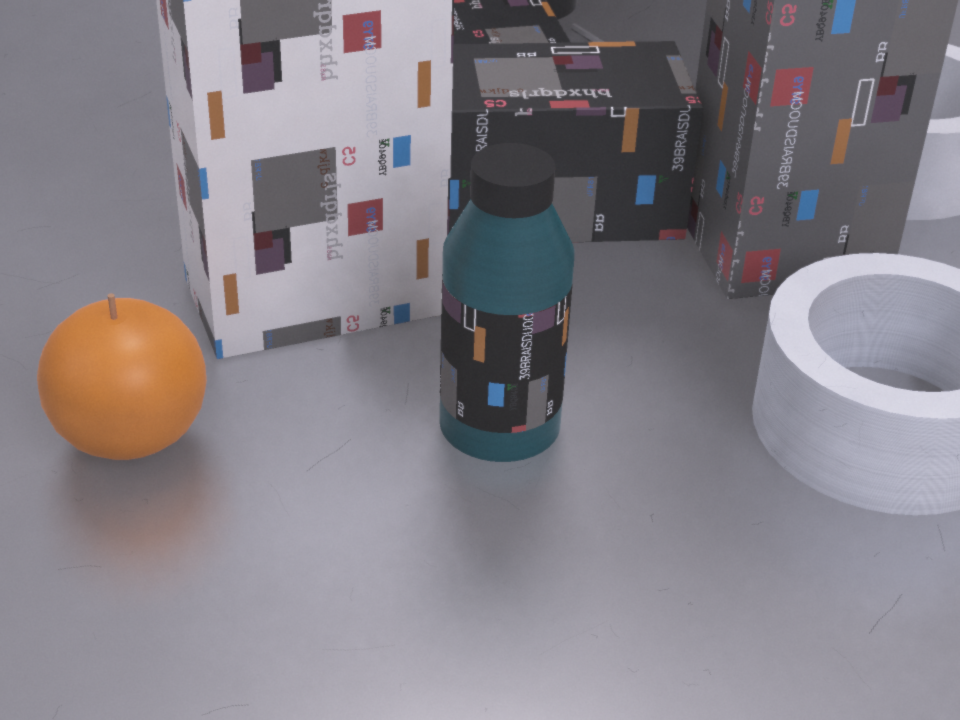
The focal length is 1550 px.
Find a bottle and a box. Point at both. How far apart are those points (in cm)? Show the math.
Bottle: pixel (505, 309), depth: about 55.8 cm
Box: pixel (589, 127), depth: about 68.8 cm
Difference in the image plane: about 9.4 cm
Depth difference = 68.8 - 55.8 = 13.0 cm
Straight-line distance = sqrt(difference in the image plane^2 + depth difference^2) = sqrt(9.4^2 + 13.0^2) = 16.0 cm
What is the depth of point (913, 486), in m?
0.578
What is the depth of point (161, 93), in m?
0.827
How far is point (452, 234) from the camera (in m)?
0.565
